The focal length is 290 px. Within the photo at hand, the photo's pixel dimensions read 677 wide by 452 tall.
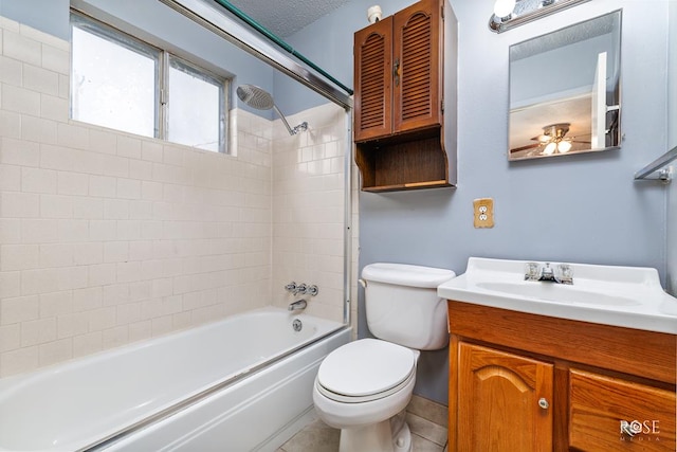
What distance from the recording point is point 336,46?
1944mm

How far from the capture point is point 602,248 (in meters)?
1.16

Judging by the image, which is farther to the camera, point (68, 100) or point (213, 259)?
point (213, 259)

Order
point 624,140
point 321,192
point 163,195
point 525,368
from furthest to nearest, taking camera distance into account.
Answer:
point 321,192, point 163,195, point 624,140, point 525,368

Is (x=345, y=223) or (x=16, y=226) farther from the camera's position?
(x=345, y=223)

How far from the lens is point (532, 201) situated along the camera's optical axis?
4.26 feet

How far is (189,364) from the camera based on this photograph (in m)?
1.70

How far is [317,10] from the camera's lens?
1.94 m

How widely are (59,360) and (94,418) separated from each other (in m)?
0.31

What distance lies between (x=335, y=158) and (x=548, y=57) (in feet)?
3.91

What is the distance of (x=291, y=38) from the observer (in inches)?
87.1

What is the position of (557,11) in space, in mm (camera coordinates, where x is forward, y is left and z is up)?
(1244, -944, 924)

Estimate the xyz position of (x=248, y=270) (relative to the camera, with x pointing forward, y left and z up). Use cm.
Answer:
(213, 67, -33)

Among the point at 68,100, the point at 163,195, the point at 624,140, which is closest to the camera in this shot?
the point at 624,140

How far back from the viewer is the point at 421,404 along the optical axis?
5.21 ft

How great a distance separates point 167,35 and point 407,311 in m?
2.06

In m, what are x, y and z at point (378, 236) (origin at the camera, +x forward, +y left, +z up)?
(1.76, -0.24, -0.06)

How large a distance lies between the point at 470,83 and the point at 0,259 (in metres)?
2.23

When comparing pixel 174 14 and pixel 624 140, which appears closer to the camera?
pixel 624 140

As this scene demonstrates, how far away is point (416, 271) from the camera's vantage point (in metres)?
1.55

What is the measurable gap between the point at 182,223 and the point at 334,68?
1.42m

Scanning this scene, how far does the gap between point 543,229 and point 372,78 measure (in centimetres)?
109

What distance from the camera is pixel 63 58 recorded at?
133 centimetres
